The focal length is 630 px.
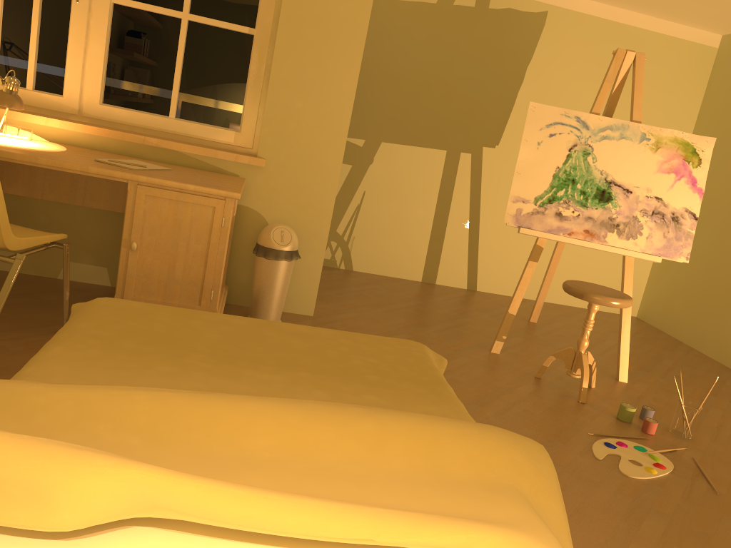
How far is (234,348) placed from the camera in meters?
1.78

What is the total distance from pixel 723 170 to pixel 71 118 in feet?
14.9

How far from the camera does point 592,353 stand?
13.5ft

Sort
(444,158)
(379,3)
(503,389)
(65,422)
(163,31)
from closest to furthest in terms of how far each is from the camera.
(65,422), (503,389), (163,31), (379,3), (444,158)

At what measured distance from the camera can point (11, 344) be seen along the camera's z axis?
250cm

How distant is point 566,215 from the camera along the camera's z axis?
3.60 meters

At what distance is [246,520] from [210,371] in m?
0.63

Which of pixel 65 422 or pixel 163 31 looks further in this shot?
pixel 163 31

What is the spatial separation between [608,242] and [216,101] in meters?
2.32

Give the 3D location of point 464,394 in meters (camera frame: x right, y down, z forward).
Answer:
(0.46, 0.56, 2.95)

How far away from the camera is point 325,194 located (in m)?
3.52

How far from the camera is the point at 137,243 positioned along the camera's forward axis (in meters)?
2.76

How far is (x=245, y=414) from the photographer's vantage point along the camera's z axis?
4.24ft

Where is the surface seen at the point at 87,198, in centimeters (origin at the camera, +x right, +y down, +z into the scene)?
(-144, -39, 327)

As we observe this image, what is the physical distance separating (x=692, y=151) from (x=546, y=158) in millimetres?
811

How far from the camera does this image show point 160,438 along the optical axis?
4.01 ft

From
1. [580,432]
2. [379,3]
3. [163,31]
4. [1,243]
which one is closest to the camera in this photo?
[1,243]

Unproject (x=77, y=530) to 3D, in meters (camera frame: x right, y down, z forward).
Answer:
(-0.45, 0.41, 1.00)

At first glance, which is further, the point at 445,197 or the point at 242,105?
the point at 445,197

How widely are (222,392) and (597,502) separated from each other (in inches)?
57.1

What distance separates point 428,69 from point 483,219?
1261 millimetres

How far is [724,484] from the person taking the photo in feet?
8.43

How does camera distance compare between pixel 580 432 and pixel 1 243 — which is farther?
pixel 580 432
